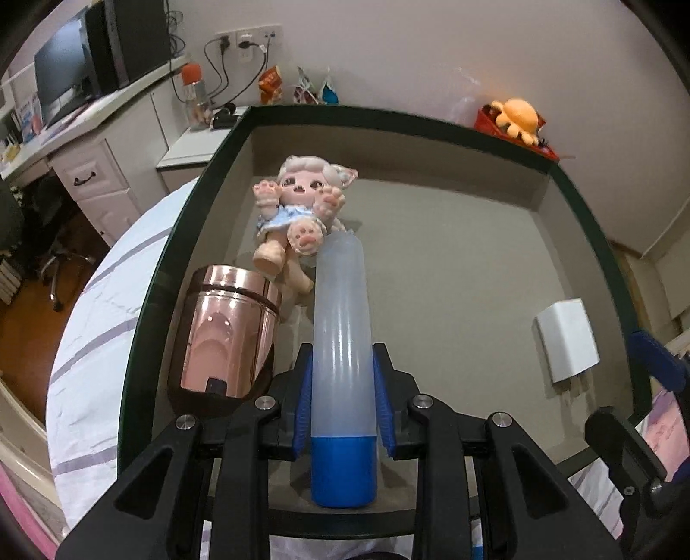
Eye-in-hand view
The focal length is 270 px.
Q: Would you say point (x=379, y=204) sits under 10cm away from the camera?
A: No
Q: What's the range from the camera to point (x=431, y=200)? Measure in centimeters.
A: 19.5cm
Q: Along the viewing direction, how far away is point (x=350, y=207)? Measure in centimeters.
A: 18.3cm
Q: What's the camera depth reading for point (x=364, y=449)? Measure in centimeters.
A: 8.3cm
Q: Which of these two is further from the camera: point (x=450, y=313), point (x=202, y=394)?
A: Point (x=450, y=313)
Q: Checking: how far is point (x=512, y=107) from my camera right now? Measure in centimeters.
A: 63.1cm
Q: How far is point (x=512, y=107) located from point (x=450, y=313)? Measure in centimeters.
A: 97.1cm
